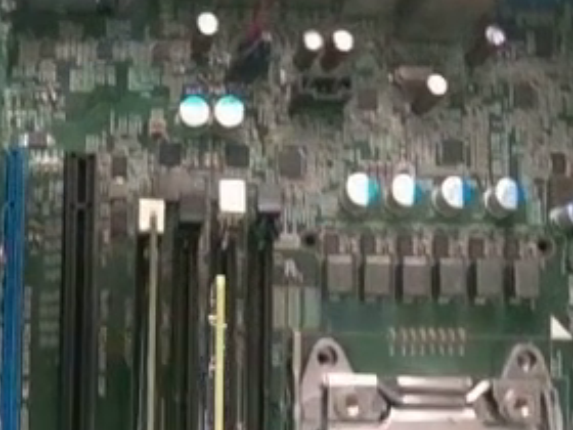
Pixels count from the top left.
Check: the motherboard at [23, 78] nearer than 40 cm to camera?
Yes
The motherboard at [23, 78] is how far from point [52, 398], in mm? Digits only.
89
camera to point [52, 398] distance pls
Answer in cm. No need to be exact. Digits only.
21
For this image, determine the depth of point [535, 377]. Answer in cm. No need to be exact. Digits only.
23
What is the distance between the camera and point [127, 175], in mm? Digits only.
224
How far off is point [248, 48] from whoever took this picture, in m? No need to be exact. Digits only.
0.22
